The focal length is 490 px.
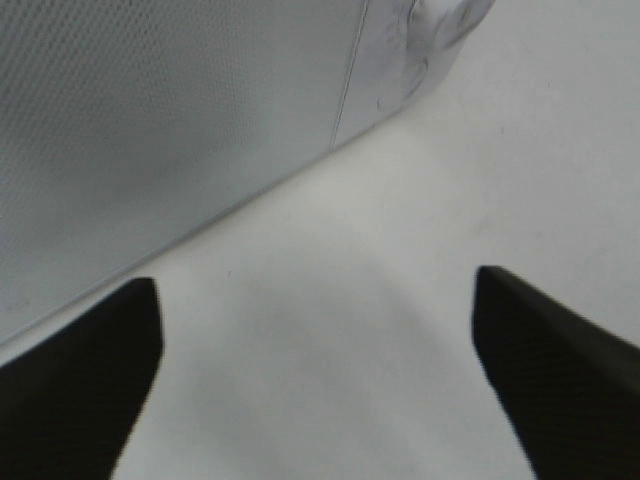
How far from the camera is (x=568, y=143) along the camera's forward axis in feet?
1.072

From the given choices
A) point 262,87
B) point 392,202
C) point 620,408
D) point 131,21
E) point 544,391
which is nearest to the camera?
point 620,408

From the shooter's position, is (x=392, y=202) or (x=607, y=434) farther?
(x=392, y=202)

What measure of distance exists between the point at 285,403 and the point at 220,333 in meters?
0.047

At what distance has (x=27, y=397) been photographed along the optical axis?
0.071 m

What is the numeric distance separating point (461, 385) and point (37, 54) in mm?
231

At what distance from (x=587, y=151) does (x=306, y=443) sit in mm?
252

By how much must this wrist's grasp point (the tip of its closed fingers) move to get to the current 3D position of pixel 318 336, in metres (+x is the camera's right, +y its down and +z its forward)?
(0.000, 0.030, 0.135)

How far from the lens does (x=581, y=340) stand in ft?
0.280

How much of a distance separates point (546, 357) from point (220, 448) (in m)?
0.183

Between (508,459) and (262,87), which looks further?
(508,459)

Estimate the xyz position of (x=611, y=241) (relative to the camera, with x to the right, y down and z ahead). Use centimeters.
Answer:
(17.5, 1.4, 29.8)

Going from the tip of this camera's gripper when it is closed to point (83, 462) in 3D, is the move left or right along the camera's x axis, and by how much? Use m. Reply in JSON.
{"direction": "left", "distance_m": 0.040}

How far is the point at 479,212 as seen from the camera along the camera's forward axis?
0.297 meters

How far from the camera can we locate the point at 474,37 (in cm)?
35.9

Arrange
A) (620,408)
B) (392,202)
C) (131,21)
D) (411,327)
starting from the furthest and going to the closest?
1. (392,202)
2. (411,327)
3. (131,21)
4. (620,408)

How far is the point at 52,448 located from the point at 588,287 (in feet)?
0.935

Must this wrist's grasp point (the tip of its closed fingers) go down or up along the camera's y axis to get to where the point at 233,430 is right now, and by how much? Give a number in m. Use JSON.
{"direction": "down", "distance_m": 0.068}

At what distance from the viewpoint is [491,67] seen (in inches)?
13.74

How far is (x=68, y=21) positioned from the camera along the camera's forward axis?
0.117 m

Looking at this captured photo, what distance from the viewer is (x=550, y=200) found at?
1.003ft

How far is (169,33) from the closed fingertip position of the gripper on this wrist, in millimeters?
95

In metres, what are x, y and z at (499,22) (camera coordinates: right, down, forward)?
(0.134, -0.145, 0.369)

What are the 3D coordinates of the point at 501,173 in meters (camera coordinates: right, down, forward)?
(0.115, -0.028, 0.310)

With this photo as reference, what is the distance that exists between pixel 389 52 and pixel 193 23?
0.388 ft

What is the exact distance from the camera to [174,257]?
26.5 cm

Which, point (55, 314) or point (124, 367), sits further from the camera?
point (55, 314)
